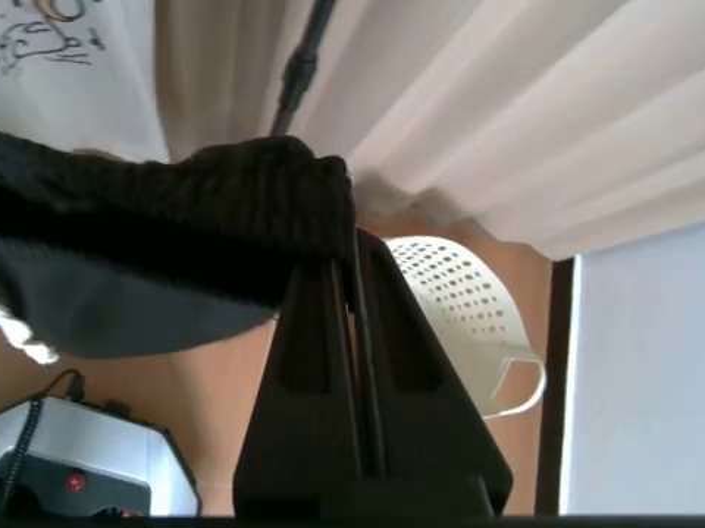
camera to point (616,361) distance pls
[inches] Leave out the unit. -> 50.3
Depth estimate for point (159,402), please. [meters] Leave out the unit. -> 1.121
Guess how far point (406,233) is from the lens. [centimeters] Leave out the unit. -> 144.5
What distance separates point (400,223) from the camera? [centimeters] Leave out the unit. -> 145.1
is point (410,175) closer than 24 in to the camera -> no
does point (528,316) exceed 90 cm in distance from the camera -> yes
